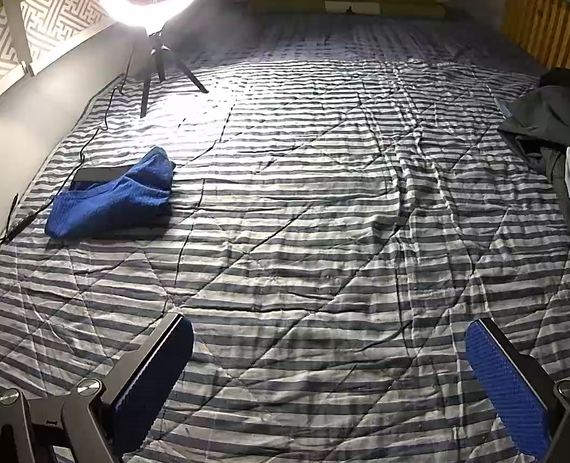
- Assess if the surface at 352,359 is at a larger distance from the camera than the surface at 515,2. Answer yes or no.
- no
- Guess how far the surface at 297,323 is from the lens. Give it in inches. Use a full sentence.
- Looking through the camera, the surface at 297,323 is about 13.5 inches away.
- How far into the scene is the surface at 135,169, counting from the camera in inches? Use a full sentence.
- Along the camera's viewing axis, the surface at 135,169 is 19.1 inches out.
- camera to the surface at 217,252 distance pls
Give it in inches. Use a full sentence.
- The range from the camera to the surface at 217,252 is 16.3 inches.
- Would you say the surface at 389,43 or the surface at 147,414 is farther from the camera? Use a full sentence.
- Comparing the surface at 147,414 and the surface at 389,43, the more distant object is the surface at 389,43.
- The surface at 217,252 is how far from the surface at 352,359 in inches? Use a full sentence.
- The vector from the surface at 352,359 to the surface at 217,252 has a length of 8.3 inches.
